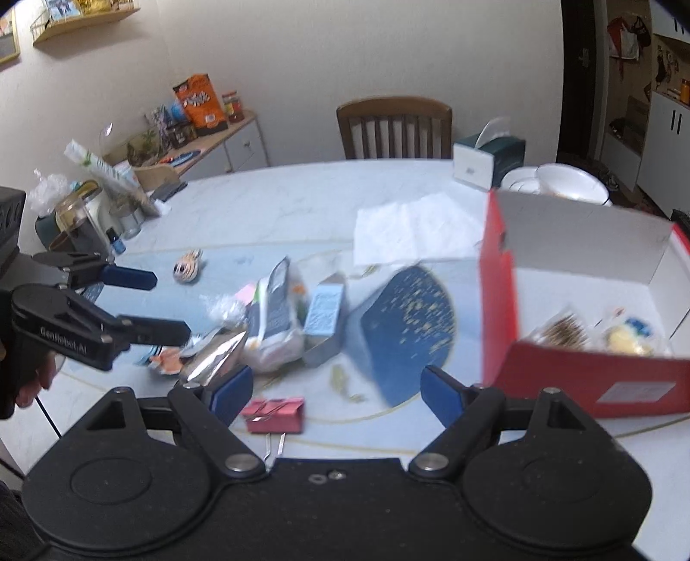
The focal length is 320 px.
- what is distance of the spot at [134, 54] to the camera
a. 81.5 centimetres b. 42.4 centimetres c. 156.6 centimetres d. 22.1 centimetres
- a. 81.5 centimetres
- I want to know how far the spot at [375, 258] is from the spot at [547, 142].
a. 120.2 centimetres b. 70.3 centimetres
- a. 120.2 centimetres
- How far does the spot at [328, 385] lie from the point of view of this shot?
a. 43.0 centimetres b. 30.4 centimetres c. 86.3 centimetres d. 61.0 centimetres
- b. 30.4 centimetres
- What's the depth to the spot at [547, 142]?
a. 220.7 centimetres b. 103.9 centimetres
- b. 103.9 centimetres
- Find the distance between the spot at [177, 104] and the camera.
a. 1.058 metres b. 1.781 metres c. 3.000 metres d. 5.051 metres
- a. 1.058 metres
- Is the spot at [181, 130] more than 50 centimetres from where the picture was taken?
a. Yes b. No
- a. Yes
